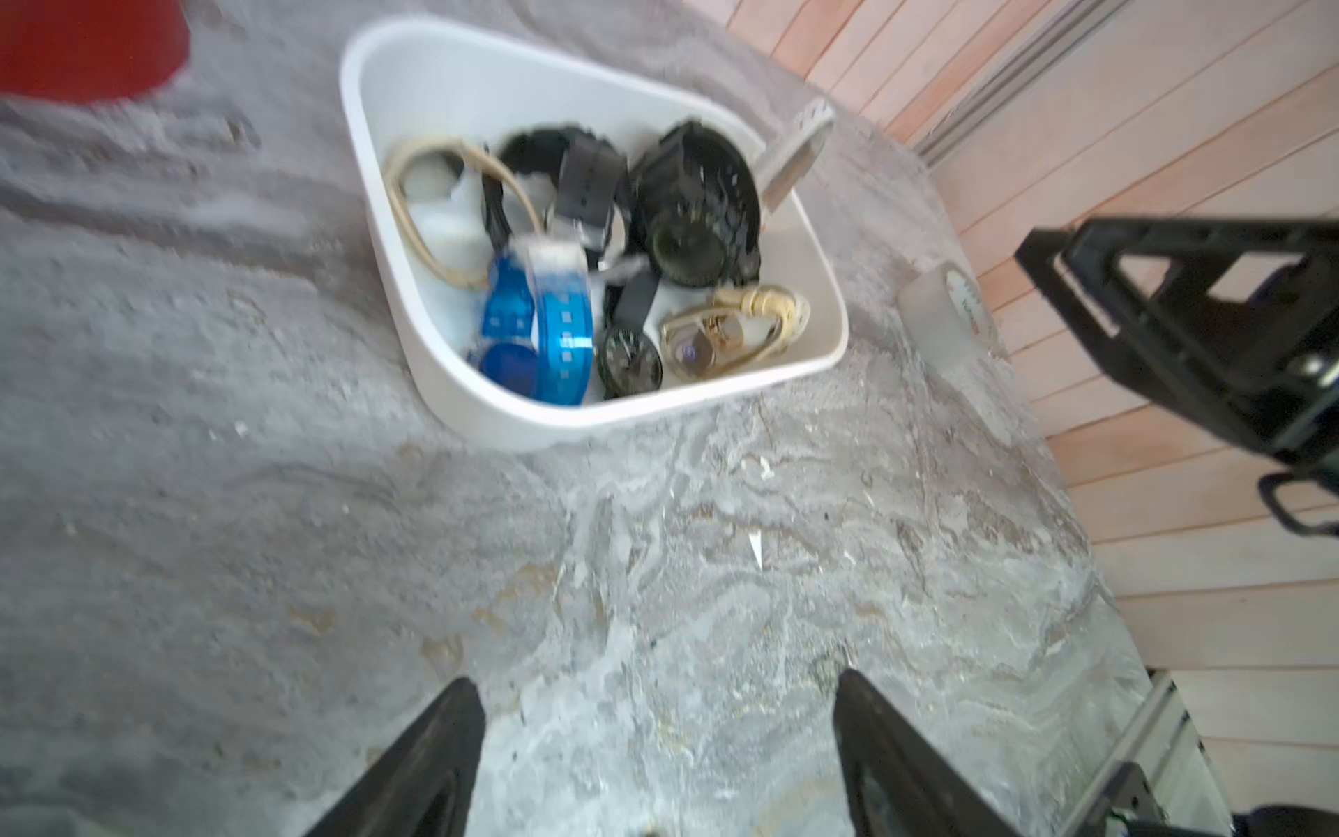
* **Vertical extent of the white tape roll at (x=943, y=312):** 0.044 metres
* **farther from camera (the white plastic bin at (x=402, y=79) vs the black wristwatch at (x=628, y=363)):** the black wristwatch
